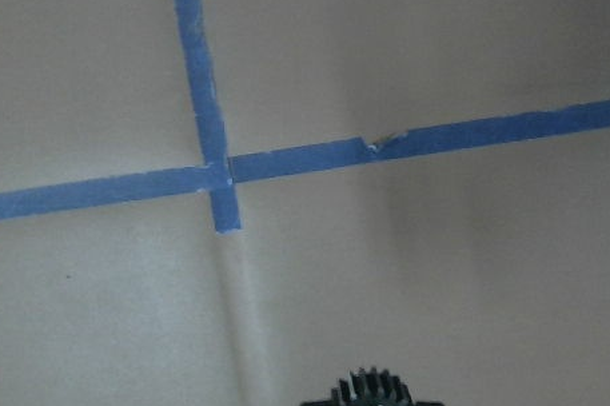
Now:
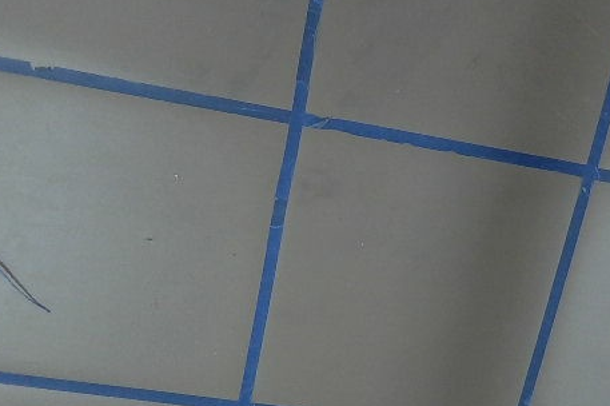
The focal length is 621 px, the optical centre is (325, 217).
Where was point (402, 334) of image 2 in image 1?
out of view
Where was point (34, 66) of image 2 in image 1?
[370, 141]
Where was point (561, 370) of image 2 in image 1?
out of view
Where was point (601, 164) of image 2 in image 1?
out of view
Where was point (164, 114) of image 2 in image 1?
out of view
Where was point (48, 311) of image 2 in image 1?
out of view
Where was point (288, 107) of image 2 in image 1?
out of view
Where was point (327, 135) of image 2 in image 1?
out of view
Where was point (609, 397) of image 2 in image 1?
out of view
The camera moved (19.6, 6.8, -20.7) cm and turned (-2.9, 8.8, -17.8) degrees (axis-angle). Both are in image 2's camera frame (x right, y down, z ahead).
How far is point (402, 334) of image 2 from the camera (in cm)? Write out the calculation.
Same point in image 1: out of view, so can't triangulate
Depth ≈ 50.8 cm
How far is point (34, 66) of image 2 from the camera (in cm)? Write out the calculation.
Same point in image 1: (370, 141)
Lens distortion: small
Corrected for the turn = (370, 141) rotated by (2.9, -8.8, 17.8) degrees = (302, 112)
Parallax in x = 302 − 34 = 268 px
Pixels from centre = 302 − 325 = -23 px
Depth = (focal length × move right − pixels from centre × move ahead) ÷ parallax = (621 × 19.6 − (-23) × (-20.7)) ÷ 268 = (12171.6 − 476.1) ÷ 268 = 11695.5 ÷ 268 = 43.6 cm
